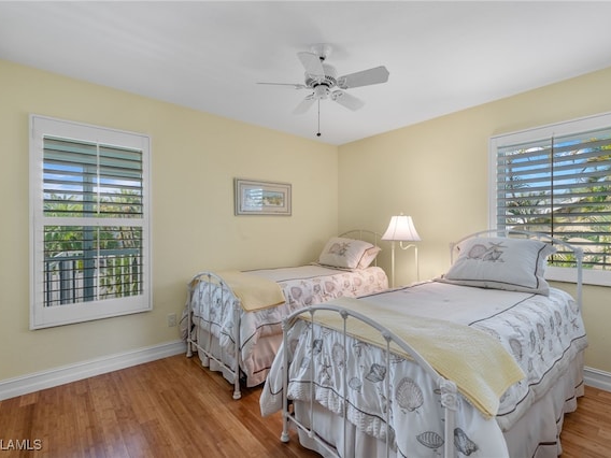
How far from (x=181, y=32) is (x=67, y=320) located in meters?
2.34

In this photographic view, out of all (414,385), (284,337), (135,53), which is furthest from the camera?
(135,53)

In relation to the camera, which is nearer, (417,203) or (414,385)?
(414,385)

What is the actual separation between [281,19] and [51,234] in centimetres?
235

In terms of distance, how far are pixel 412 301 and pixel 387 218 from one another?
2.03m

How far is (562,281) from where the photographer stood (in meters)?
2.47

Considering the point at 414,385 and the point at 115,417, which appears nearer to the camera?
the point at 414,385

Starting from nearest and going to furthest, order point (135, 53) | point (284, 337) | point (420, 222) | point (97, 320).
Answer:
point (284, 337), point (135, 53), point (97, 320), point (420, 222)

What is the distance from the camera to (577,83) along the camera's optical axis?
7.88ft

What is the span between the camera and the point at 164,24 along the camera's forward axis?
6.12ft

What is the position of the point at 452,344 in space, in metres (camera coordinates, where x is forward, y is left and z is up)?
(1.20, -0.59, -0.46)

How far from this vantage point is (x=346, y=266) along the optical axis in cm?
346

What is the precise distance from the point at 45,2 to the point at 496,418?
2.97m

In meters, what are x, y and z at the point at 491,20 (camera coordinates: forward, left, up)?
(1.78, -1.10, 1.23)

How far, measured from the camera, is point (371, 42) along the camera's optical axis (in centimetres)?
199

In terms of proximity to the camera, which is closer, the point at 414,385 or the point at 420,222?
the point at 414,385

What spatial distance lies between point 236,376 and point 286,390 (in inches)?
26.5

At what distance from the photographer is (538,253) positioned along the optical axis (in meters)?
2.20

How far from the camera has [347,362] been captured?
1.43 m

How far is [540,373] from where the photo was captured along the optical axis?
1.48m

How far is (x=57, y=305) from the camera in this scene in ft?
8.07

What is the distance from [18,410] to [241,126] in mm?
3056

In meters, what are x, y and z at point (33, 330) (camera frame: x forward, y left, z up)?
(2.38, 2.08, -0.78)
